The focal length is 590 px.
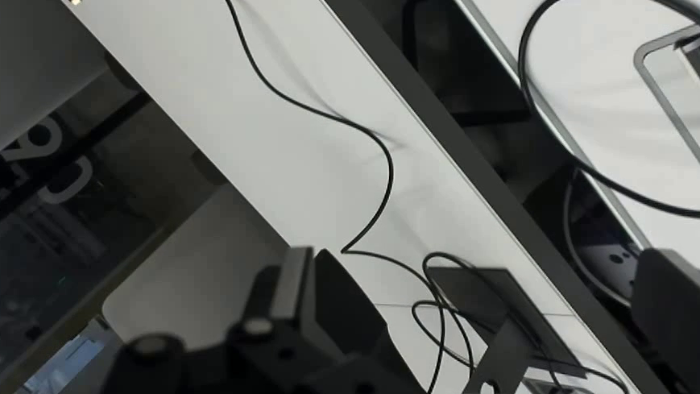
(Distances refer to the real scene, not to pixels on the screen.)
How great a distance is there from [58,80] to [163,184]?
11.466 ft

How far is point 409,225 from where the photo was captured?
934mm

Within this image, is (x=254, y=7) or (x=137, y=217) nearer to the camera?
(x=254, y=7)

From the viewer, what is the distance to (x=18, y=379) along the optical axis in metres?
4.96

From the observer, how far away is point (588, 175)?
60.9cm

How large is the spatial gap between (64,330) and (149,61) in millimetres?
4705

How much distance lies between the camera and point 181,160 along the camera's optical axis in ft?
13.68

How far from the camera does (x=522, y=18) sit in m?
0.53

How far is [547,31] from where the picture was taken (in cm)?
52.1

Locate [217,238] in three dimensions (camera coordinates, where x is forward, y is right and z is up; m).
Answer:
(1.660, -0.369, -0.115)

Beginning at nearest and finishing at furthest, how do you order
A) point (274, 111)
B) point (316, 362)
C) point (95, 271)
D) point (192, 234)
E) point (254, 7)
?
point (316, 362), point (254, 7), point (274, 111), point (192, 234), point (95, 271)

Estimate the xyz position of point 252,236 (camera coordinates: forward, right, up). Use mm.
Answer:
(1680, -276, -112)

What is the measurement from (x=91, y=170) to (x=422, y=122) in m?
5.18

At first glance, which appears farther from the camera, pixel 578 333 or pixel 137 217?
pixel 137 217

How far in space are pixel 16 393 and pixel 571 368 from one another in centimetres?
534.1

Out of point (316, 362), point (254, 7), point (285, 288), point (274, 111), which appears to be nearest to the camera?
point (316, 362)

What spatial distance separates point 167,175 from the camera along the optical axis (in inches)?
179.98

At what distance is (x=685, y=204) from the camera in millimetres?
563

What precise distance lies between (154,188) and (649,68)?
492.9cm

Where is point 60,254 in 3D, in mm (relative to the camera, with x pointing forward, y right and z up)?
(5152, -2500, -495)

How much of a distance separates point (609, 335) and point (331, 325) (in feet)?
1.32

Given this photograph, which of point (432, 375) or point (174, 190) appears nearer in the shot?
point (432, 375)

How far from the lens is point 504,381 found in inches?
34.10
